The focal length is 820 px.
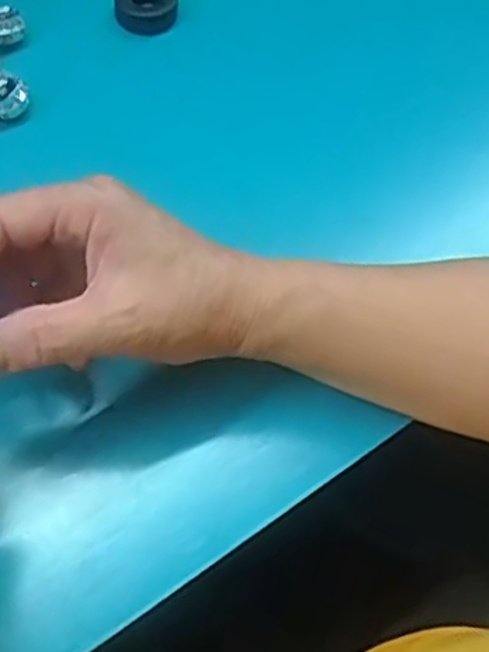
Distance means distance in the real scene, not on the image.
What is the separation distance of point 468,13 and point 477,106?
20.7cm

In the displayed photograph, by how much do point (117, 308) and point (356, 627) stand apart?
33.1cm

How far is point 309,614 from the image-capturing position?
539mm

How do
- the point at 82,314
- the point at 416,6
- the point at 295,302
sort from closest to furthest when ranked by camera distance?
1. the point at 82,314
2. the point at 295,302
3. the point at 416,6

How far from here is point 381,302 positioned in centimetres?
33.5

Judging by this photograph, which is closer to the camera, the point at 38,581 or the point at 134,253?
the point at 134,253

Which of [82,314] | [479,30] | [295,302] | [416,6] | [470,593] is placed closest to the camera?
[82,314]

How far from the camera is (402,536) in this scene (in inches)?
21.15

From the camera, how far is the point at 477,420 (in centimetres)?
35.4

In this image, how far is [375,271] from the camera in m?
0.346

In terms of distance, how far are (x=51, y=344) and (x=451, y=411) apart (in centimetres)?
16.8

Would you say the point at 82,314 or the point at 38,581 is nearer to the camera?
the point at 82,314

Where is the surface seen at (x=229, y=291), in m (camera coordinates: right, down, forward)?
(-0.006, -0.014, 0.321)

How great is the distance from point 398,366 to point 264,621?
271 mm

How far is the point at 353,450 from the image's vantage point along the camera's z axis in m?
0.361

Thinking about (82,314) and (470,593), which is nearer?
(82,314)

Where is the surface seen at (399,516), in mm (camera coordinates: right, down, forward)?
(96, 118, 536)

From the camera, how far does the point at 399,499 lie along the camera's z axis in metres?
0.532

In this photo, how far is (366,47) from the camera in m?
0.915

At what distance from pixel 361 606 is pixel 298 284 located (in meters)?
0.286

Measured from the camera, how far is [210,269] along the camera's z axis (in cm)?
32.0

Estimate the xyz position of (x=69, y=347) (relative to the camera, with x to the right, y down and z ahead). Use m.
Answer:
(-0.064, 0.008, 0.295)
